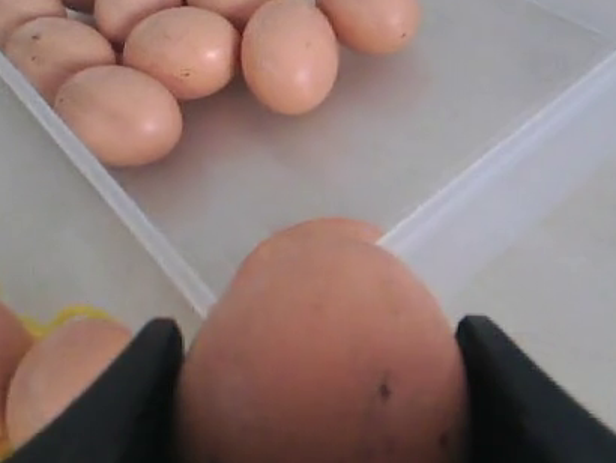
Compare the depth of the spot at pixel (433, 235) and the spot at pixel (299, 143); which is closer to the camera?
a: the spot at pixel (299, 143)
b: the spot at pixel (433, 235)
b

Compute the depth of the spot at pixel (272, 86) in camera coordinates.
a: 43.8 centimetres
b: 30.5 centimetres
b

Distance of the spot at pixel (433, 235) relative to the spot at pixel (242, 116)?
a: 33.2 centimetres
b: 7.6 centimetres
c: 15.9 centimetres
c

What is the direct line distance between the spot at pixel (272, 86) and the spot at pixel (299, 143)?
a: 3.5 centimetres
b: 7.6 centimetres
c: 5.2 centimetres
a

